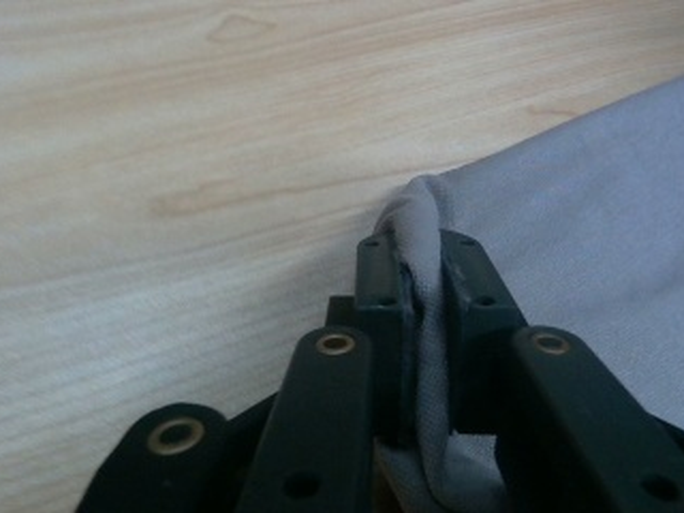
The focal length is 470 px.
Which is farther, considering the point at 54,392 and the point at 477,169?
the point at 477,169

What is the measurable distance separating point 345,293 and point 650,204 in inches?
3.54

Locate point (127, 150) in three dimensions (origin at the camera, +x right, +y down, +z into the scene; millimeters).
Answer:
(-56, -28, 126)

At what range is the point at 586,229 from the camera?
0.11 meters

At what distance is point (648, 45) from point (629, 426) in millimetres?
179

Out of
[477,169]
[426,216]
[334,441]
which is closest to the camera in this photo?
[334,441]

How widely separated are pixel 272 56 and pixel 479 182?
77mm

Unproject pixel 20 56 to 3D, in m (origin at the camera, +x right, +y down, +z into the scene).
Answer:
(-0.091, -0.056, 0.136)

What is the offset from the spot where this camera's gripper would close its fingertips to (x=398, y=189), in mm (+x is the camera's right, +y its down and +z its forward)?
(-1, -26, 16)

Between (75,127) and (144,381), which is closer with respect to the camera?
(144,381)

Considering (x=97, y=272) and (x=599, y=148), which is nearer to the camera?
(x=97, y=272)

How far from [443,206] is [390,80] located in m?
0.06

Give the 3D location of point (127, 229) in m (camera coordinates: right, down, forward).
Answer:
(-0.052, -0.007, 0.116)

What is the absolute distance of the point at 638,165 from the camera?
0.13 metres

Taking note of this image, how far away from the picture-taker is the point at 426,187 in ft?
0.37

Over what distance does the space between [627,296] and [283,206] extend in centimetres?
8.7

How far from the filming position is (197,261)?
114 millimetres

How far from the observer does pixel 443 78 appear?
0.494 feet

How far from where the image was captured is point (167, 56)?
0.466ft

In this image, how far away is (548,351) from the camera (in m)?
0.07

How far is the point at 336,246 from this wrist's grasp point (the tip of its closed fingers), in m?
0.02

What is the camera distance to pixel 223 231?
0.12 m

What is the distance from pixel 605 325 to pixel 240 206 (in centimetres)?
9.2

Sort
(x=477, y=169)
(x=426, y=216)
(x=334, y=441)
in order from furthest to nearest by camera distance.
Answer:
1. (x=477, y=169)
2. (x=426, y=216)
3. (x=334, y=441)

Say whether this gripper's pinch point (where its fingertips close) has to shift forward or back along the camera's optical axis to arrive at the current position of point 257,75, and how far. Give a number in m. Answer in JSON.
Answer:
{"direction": "forward", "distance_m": 0.030}

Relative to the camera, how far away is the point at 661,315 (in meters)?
0.10

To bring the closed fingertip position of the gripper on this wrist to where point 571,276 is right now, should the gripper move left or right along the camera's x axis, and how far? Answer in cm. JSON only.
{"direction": "right", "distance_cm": 3.7}
